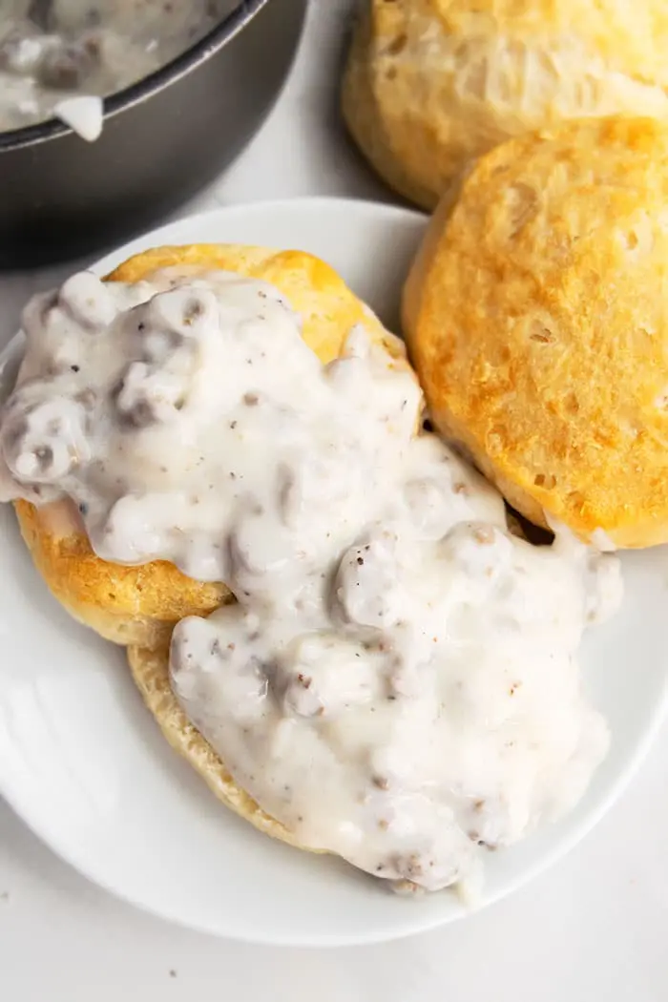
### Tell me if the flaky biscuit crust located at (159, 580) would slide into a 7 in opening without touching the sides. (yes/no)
Yes.

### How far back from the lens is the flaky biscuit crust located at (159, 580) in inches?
12 in.

